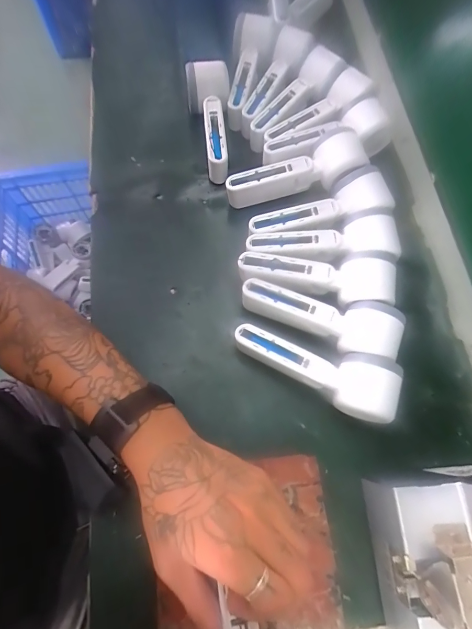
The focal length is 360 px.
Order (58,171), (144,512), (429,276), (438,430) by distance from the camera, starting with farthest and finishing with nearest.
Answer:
(58,171), (429,276), (438,430), (144,512)

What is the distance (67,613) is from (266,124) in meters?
0.626

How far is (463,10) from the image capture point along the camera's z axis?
598 mm

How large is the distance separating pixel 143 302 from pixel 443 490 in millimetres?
332

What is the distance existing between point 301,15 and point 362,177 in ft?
0.867

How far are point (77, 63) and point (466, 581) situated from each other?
116.0 centimetres

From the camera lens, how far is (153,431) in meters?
0.276

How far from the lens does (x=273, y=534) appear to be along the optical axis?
23.9cm

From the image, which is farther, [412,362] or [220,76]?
[220,76]

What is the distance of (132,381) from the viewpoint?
0.303m

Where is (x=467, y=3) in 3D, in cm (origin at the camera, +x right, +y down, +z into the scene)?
(38.4, -51.5, 59.0)

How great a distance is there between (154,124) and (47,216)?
0.591 m

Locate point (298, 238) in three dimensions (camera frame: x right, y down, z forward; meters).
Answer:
(0.067, -0.083, 0.386)

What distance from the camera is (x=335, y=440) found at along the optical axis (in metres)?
0.354

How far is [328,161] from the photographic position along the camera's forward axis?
1.325 ft

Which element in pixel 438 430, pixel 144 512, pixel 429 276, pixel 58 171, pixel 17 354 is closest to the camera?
pixel 144 512

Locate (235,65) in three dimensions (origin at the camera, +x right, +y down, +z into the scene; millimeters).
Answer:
(0, -312, 447)

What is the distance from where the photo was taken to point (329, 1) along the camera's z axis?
50.2 centimetres

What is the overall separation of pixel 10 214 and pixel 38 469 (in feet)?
2.432

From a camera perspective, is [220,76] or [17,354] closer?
[17,354]

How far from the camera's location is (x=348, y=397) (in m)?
0.329

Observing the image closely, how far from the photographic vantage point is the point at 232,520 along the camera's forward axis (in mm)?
235

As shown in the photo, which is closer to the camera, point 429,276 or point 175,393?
point 175,393
